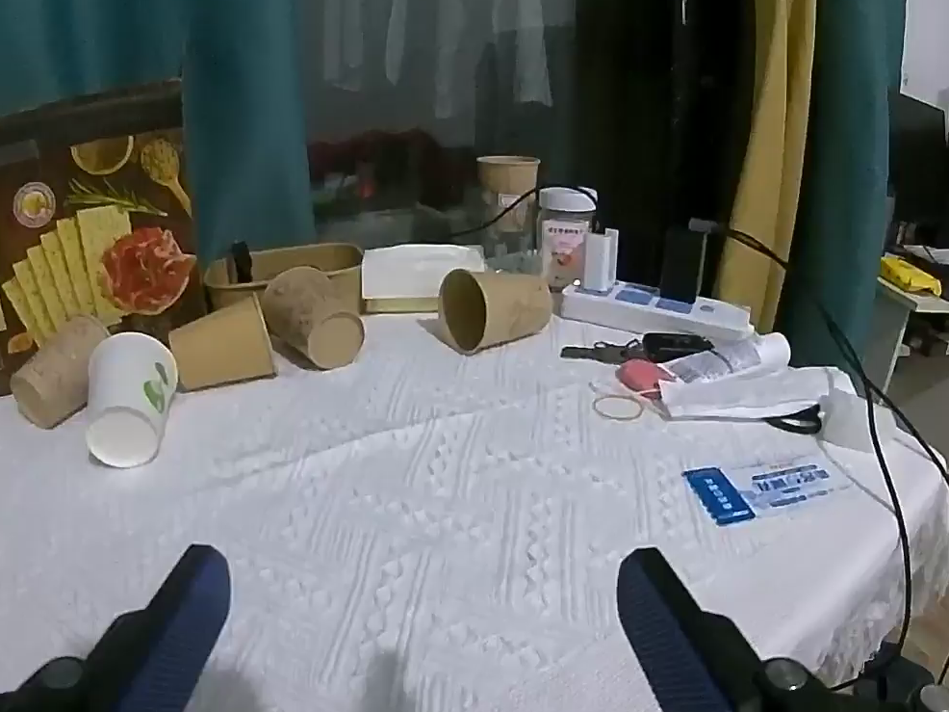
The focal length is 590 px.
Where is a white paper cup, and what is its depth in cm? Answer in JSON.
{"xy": [130, 366], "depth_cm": 38.8}
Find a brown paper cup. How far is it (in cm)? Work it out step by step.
Location: (306, 309)
Endpoints: (293, 348), (337, 286)
Apparent size = √((337 − 293)² + (348 − 286)²) = 76 px
True size ≈ 6.8 cm
Distance from the camera = focal length × true size ÷ apparent size = 590 × 6.8 ÷ 76 = 52.8 cm
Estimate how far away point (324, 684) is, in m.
0.24
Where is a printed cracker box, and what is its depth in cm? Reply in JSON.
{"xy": [23, 223], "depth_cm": 42.7}
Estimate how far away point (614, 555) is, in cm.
30.1
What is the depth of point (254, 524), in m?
0.33
